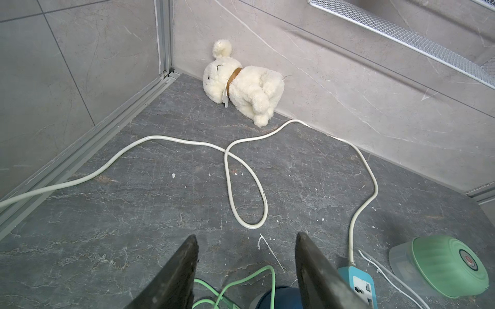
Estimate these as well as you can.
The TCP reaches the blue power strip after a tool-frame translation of 7.5 in right, 9.3 in down and 4.2 in forward.
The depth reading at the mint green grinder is 11.6 in.
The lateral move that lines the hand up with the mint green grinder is 12.7 in right.
